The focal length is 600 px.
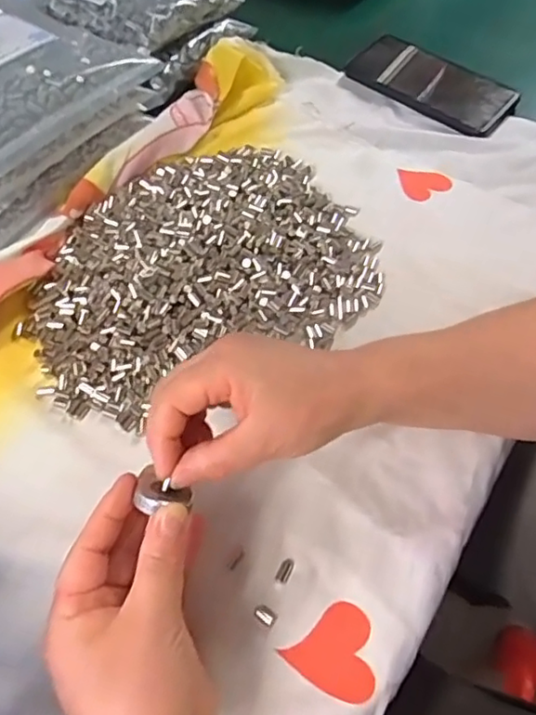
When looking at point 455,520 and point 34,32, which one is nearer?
point 455,520

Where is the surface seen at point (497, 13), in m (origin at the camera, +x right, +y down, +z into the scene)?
(0.281, -0.422, 0.682)

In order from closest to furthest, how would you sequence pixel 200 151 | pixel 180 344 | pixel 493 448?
pixel 493 448 → pixel 180 344 → pixel 200 151

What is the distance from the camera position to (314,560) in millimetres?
349

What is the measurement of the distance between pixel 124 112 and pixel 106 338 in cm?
20.9

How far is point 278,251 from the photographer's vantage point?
448mm

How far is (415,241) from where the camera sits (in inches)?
18.18

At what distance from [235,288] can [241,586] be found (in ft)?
0.645

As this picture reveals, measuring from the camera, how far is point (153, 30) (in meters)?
0.501

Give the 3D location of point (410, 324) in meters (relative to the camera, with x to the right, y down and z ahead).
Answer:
(0.103, -0.025, 0.429)

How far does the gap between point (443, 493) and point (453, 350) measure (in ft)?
0.289

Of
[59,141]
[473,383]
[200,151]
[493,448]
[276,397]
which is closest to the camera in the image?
[276,397]

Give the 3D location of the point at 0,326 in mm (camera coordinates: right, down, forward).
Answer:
(-195, -25, 449)

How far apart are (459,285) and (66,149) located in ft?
1.073

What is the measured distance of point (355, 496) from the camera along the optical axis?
0.363m

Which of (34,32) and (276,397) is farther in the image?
(34,32)

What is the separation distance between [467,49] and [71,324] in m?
0.570

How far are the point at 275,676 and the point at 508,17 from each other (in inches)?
28.92

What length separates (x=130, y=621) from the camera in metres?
0.278

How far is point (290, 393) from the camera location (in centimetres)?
30.1

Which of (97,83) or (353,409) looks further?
(97,83)

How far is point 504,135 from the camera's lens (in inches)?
20.44

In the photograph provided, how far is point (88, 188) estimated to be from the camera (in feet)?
1.596
